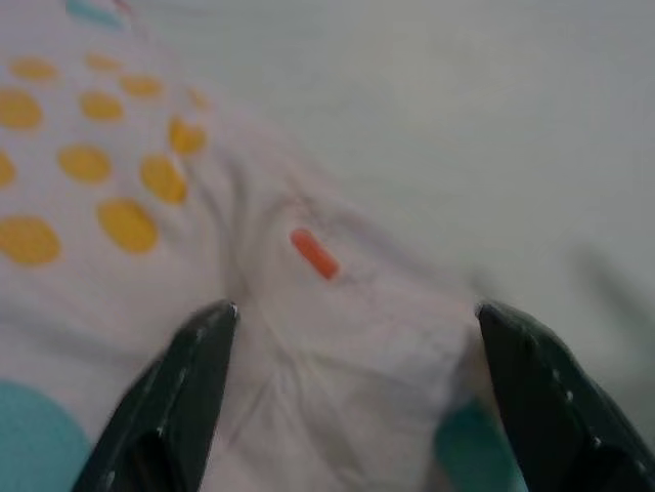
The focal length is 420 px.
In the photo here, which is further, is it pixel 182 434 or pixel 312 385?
pixel 312 385

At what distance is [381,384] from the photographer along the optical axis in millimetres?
111

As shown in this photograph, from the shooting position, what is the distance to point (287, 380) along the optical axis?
11.1 centimetres

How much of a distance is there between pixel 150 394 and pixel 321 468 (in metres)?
0.052

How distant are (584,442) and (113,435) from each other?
0.078 m

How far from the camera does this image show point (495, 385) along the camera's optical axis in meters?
0.100

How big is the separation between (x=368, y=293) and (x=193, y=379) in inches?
2.38

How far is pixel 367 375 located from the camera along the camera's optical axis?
11.2 centimetres

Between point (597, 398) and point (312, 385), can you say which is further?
point (312, 385)

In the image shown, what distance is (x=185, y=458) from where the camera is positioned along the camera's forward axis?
0.077m

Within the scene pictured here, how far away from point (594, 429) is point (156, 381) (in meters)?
0.076

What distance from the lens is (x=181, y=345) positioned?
8.4cm

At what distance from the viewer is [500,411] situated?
0.098 meters

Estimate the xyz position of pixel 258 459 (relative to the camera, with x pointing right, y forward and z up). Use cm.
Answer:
(-1.7, 10.3, -5.3)

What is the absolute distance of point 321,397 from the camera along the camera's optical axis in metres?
0.109

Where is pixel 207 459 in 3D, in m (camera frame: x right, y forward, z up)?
(-0.029, 0.098, -0.051)

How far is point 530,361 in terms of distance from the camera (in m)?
0.085

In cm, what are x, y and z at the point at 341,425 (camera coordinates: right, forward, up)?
(0.3, 10.7, -4.7)

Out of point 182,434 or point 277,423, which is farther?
point 277,423

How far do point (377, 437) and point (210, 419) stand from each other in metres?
0.043
